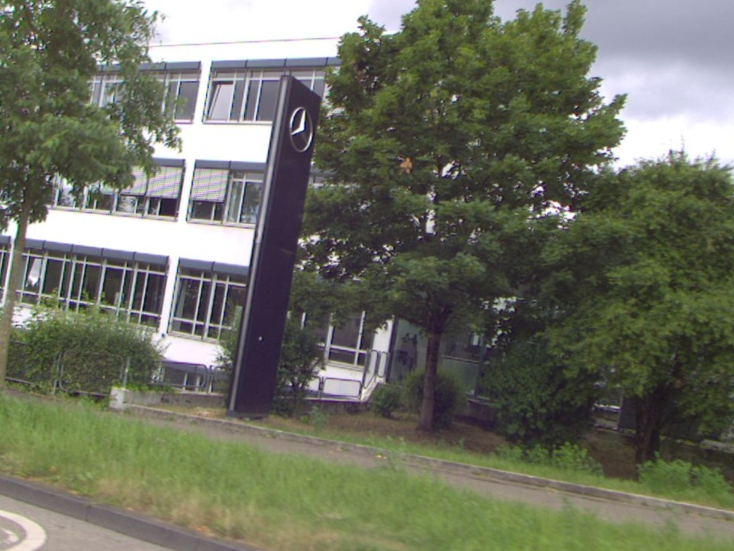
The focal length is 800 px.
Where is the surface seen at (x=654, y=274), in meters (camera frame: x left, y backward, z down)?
(-4.79, -13.87, 0.02)

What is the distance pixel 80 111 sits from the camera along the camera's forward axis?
914cm

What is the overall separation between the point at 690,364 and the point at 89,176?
10167 millimetres

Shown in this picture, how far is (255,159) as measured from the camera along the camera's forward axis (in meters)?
29.2

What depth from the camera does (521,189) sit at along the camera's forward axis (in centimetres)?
1634

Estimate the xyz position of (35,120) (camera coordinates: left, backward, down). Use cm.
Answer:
(372, -878, -167)

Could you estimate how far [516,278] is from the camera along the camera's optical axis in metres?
15.7

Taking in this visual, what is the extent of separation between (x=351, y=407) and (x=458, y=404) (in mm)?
3407

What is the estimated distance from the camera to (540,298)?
15.8 m

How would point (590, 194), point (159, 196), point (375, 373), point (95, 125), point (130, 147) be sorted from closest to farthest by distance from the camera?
point (95, 125)
point (130, 147)
point (590, 194)
point (375, 373)
point (159, 196)

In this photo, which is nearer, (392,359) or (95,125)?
(95,125)

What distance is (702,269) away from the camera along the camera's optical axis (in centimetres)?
1434

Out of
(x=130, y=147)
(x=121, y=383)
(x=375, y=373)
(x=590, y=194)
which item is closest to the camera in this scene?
(x=130, y=147)

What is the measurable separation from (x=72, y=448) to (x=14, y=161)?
3621mm

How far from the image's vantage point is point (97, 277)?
3433cm

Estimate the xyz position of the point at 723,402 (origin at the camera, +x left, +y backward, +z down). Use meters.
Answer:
(-5.77, -13.42, 2.02)

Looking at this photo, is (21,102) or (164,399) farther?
(164,399)

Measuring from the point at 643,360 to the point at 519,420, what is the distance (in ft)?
10.2

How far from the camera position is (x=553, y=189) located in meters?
16.6

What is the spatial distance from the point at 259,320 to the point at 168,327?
16.2 metres

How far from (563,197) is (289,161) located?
595cm

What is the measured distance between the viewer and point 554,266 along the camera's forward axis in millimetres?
15311

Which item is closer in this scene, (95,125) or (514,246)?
(95,125)
